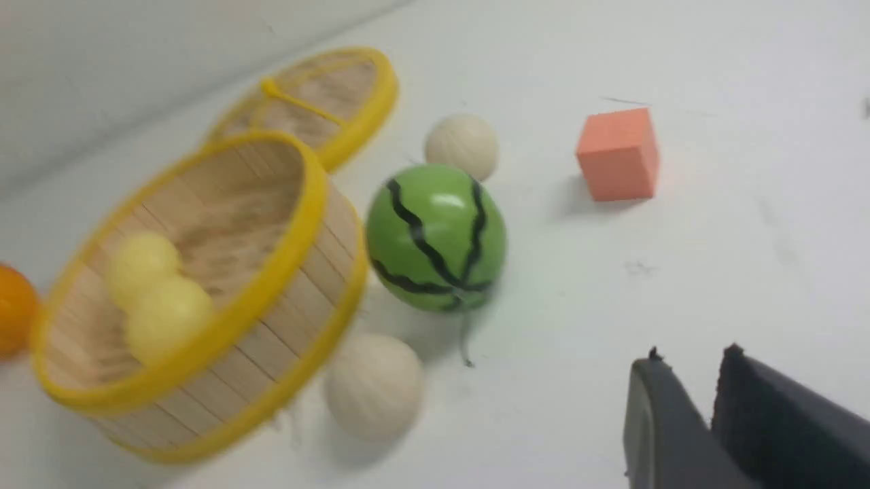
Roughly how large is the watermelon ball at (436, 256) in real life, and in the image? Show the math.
Physical size ≈ 7.3 cm
Endpoints: (436, 165), (436, 310)
Size in the image = 310 - 165 = 145 px
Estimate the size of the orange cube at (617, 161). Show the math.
Physical size ≈ 4.8 cm
Endpoints: (611, 113), (623, 199)
Size in the image = sqrt((623 - 611)^2 + (199 - 113)^2) = 87 px
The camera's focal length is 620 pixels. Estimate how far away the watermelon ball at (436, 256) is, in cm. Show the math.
Depth = focal length * physical size / size in the image = 620 * 7.3 / 145 = 31.2 cm
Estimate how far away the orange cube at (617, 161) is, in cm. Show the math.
Depth = focal length * physical size / size in the image = 620 * 4.8 / 87 = 34.2 cm
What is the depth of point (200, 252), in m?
0.45
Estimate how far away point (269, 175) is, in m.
0.47
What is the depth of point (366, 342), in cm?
30.0
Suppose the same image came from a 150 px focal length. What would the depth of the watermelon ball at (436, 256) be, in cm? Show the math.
Depth = focal length * physical size / size in the image = 150 * 7.3 / 145 = 7.6 cm
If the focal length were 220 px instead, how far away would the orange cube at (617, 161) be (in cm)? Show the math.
Depth = focal length * physical size / size in the image = 220 * 4.8 / 87 = 12.1 cm
